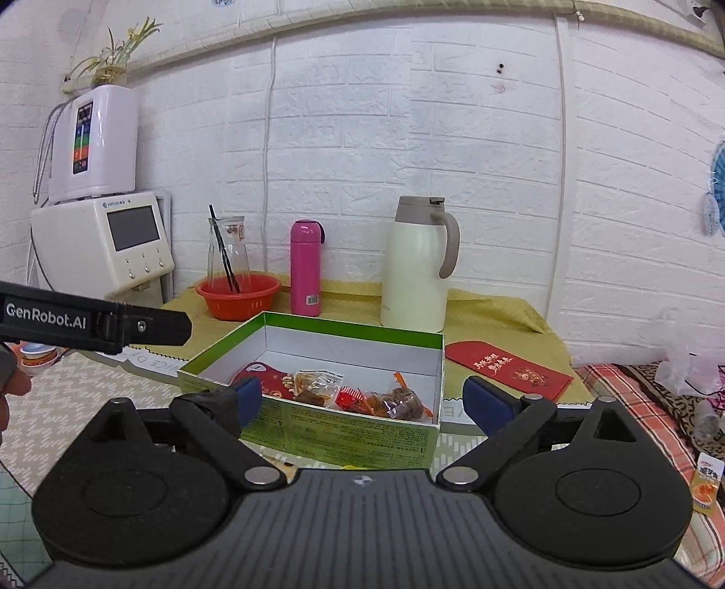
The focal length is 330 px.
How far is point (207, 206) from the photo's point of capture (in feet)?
2.530

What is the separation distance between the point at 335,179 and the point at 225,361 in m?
0.462

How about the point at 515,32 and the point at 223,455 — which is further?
the point at 515,32

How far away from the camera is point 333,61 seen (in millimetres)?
629

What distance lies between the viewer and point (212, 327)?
0.614m

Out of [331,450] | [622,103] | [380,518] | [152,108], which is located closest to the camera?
[380,518]

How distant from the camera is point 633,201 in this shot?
0.590 meters

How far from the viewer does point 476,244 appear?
2.280 ft

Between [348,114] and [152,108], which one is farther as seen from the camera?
[152,108]

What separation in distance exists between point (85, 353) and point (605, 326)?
112.2 cm

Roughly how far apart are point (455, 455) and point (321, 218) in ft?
1.870

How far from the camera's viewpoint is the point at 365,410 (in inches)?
13.64

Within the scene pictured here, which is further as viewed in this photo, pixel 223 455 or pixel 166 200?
pixel 166 200

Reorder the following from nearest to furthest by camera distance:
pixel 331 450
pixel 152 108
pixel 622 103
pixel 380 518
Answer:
1. pixel 380 518
2. pixel 331 450
3. pixel 622 103
4. pixel 152 108

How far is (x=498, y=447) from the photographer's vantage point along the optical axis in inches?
2.57

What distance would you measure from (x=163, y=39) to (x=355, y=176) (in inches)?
29.30

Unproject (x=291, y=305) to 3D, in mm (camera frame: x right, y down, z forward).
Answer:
(-164, 25, 750)

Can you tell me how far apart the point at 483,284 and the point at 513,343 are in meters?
0.164

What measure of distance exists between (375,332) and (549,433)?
0.411m

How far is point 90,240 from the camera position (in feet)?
1.901

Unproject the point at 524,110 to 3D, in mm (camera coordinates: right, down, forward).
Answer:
(349, -399, 594)

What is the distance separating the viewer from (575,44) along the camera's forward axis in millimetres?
509

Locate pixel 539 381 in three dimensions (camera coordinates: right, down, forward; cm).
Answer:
(26.9, 13.3, 45.5)
